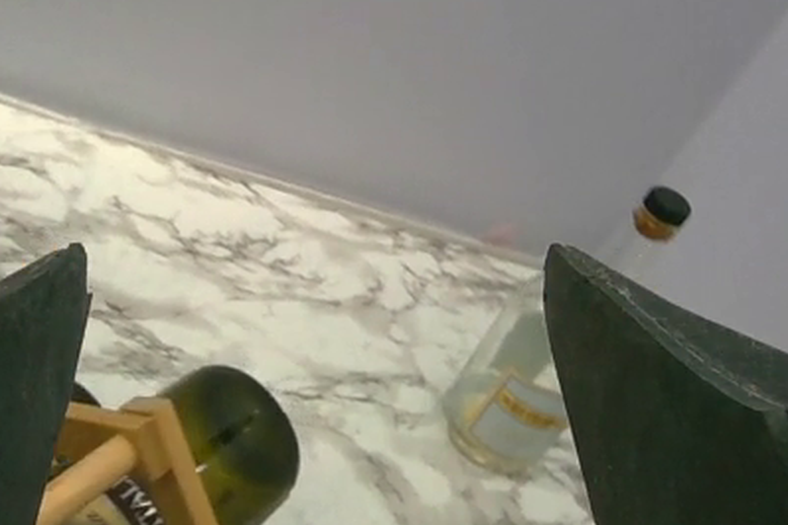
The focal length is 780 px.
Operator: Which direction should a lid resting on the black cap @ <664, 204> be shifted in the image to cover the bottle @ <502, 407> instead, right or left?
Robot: left
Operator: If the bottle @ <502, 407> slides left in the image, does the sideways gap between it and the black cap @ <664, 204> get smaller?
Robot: no
